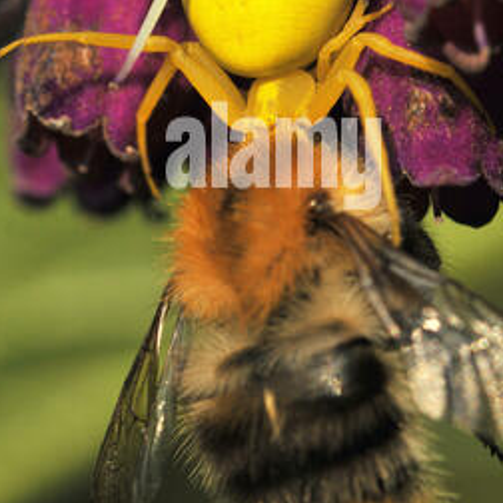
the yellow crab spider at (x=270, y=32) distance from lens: 7.1 cm
